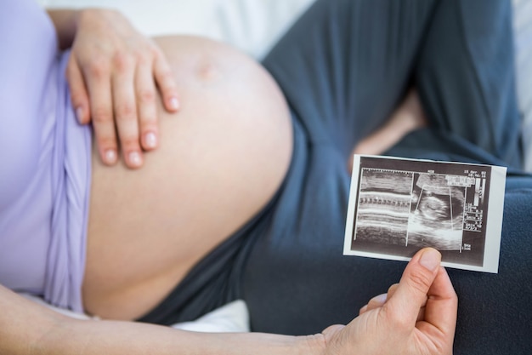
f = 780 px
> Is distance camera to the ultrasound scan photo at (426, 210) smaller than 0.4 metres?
No
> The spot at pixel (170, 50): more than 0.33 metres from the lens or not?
Yes
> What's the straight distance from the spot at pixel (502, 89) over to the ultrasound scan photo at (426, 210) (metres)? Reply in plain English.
Estimated: 0.317 metres.
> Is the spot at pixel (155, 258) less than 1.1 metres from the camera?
Yes
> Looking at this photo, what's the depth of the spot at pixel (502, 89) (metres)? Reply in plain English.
That's 0.841 metres.
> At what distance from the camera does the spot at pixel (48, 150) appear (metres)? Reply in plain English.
The camera is 0.733 metres from the spot at pixel (48, 150).
